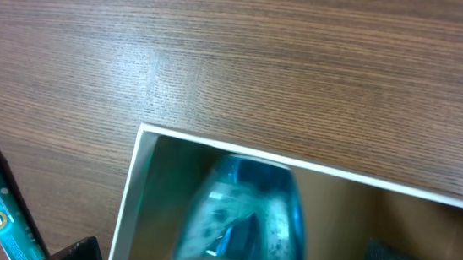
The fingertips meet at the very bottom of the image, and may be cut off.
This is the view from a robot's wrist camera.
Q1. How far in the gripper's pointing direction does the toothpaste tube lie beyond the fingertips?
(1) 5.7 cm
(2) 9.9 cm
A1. (2) 9.9 cm

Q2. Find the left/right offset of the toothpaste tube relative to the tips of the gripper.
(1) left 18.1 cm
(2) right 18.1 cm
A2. (1) left 18.1 cm

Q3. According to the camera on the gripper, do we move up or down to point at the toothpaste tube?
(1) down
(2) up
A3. (1) down

